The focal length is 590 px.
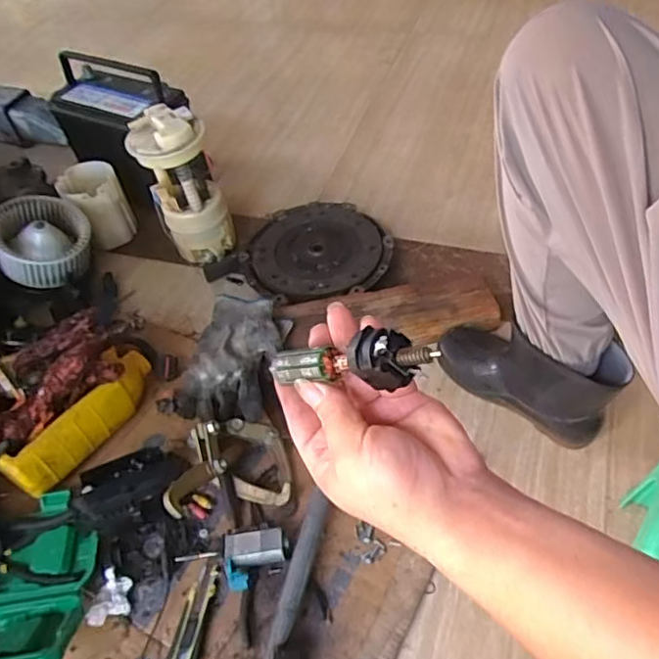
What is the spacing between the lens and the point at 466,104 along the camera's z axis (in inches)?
50.95

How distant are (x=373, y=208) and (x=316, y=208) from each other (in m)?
0.11

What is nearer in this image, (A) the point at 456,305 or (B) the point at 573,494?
(B) the point at 573,494

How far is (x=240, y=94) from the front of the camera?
1484mm

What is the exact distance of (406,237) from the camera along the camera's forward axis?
1049 millimetres

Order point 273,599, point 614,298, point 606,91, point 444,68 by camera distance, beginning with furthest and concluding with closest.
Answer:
point 444,68 → point 273,599 → point 614,298 → point 606,91

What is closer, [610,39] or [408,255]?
[610,39]

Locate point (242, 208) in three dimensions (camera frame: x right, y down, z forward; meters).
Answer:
(-0.167, -0.235, 1.159)

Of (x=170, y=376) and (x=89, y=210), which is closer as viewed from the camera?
(x=170, y=376)

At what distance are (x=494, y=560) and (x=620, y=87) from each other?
344 mm

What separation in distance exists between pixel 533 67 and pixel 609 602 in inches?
15.01

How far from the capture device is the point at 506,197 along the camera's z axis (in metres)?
0.55

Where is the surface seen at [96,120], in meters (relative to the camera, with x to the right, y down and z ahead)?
(-0.421, -0.379, 1.106)

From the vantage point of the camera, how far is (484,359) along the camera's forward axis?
0.78 meters

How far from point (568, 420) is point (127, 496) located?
0.54m

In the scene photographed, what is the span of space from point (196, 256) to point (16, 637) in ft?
2.08

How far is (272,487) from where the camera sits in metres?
0.74

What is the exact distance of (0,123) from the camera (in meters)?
1.39

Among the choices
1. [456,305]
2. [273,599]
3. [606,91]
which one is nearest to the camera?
[606,91]

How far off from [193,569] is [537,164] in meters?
0.58

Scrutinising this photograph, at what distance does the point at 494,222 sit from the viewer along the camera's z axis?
1.05 metres

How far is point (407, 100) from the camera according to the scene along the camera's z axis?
1.34 metres

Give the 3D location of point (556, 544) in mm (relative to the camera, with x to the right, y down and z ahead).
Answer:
(108, 102, 272)
